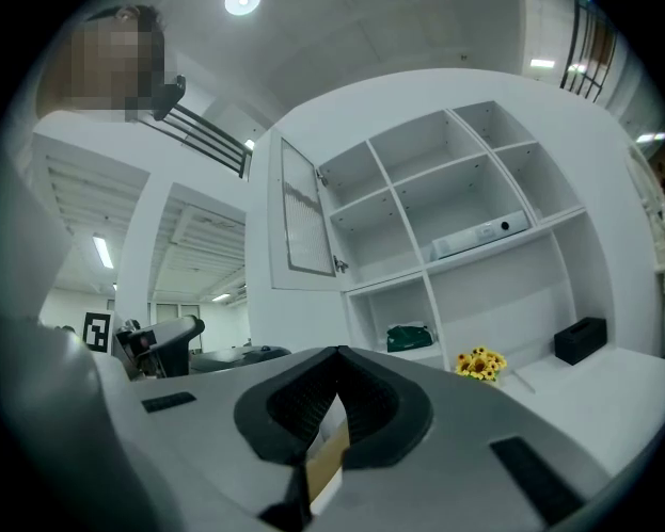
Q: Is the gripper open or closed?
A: The gripper's tips are together, so it looks closed or nearly closed.
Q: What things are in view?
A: There is a black and grey gripper, a white shelf unit with an open door, yellow flowers, a black box, a dark green item, a railing, ceiling lights and part of a person.
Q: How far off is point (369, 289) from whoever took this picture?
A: 53.3 cm
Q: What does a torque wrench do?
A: It tightens a bolt or nut to a set torque.
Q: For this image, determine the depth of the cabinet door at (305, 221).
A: 50.0 cm
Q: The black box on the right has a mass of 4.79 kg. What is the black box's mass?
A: 4.79 kg
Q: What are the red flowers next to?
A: The flowers are yellow, not red; they're by the white shelf unit.
